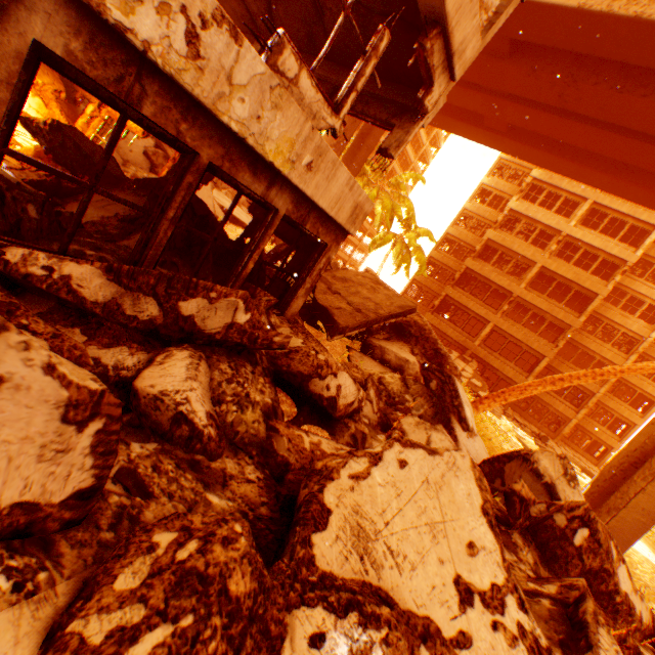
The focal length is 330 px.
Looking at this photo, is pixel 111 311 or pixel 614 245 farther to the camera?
pixel 614 245

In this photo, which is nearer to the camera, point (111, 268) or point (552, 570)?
point (111, 268)

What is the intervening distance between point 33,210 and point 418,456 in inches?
178

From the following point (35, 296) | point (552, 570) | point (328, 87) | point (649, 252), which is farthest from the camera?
point (649, 252)

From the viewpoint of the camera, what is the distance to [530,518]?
11.3 feet

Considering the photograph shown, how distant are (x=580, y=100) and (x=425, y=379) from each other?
741 inches

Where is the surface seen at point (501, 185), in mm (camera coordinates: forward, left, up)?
(33750, -17982, 14607)

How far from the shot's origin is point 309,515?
7.61 ft

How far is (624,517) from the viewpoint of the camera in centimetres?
1328

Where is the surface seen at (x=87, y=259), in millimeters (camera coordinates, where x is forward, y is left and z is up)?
(3266, 2393, 679)

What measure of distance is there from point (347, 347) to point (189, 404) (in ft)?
19.6

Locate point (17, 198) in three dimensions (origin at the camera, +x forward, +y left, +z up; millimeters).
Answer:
(3158, 2985, 1248)

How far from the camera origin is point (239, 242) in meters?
7.14

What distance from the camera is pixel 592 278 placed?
84.1ft

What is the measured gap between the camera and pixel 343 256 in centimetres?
5303

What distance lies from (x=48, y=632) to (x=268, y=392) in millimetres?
2478

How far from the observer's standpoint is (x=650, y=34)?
11.9 m

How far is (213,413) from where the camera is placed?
10.4 feet

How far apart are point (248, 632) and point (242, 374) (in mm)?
2238

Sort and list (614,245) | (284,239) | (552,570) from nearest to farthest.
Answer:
1. (552,570)
2. (284,239)
3. (614,245)

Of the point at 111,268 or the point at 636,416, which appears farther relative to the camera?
the point at 636,416

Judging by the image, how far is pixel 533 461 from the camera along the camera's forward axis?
5023 millimetres

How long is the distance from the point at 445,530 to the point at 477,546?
0.28m
